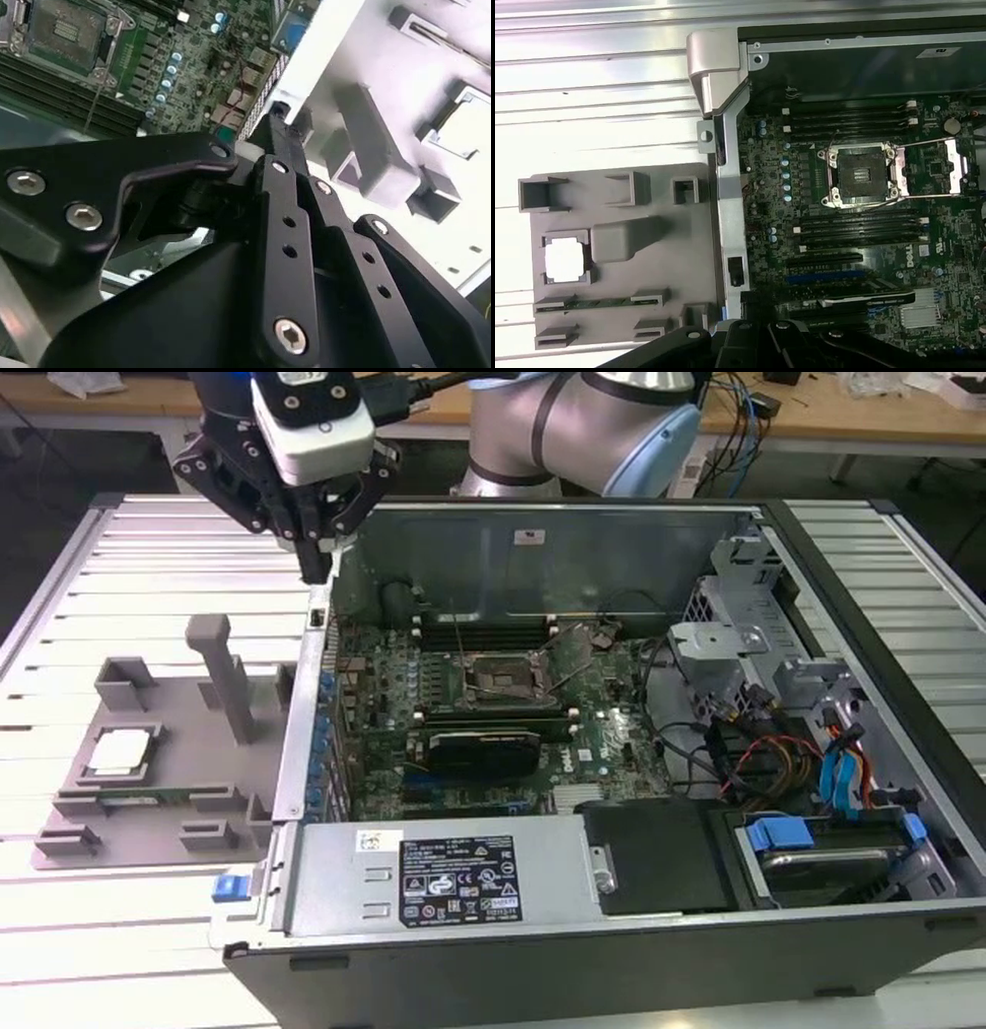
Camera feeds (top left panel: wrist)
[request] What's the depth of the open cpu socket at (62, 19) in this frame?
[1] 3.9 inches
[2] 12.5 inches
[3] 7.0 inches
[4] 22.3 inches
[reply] 2
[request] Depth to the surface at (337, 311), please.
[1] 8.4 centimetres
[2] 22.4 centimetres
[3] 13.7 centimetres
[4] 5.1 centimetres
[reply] 1
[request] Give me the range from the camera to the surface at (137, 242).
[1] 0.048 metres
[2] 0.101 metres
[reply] 2
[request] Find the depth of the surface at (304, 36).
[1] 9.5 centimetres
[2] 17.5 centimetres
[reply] 2
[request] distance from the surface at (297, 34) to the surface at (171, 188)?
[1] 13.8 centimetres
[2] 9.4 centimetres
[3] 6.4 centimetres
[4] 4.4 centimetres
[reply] 1
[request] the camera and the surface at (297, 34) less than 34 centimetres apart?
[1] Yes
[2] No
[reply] 1
